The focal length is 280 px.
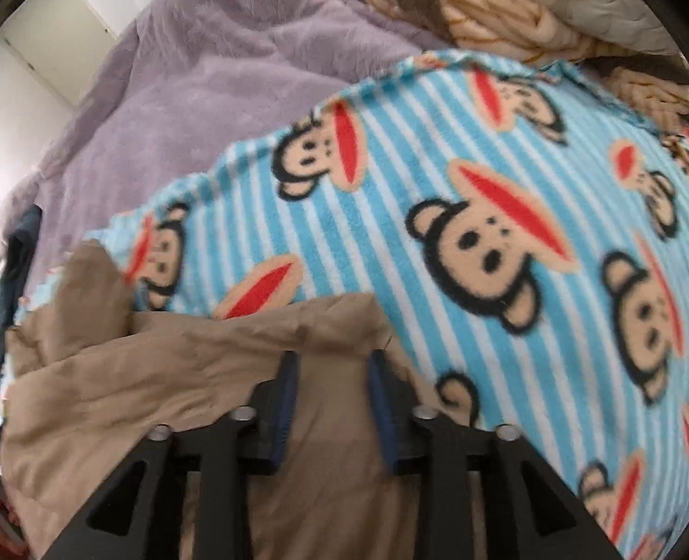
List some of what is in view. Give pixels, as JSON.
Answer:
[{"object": "jacket", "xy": [155, 380]}]

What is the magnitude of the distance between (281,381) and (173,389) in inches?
2.50

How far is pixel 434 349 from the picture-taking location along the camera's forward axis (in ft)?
0.39

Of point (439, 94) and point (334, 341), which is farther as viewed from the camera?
point (439, 94)

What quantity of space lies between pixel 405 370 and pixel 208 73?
40.6cm

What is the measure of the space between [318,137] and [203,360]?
156 millimetres

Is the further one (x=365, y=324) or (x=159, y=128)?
(x=159, y=128)

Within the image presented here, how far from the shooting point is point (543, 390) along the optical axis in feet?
0.31

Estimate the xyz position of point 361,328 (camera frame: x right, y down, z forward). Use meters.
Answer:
(0.007, 0.020, 0.116)

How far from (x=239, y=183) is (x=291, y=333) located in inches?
4.75

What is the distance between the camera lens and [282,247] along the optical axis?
0.499 feet

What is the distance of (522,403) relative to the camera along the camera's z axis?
96 mm

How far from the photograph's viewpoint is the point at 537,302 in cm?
10.5

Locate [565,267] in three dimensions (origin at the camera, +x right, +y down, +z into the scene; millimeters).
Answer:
(106, -7, 102)

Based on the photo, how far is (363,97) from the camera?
0.17m

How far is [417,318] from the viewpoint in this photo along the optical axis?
12.4cm

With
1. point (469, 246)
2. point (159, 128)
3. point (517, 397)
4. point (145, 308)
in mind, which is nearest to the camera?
point (517, 397)

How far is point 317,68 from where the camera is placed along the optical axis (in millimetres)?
207
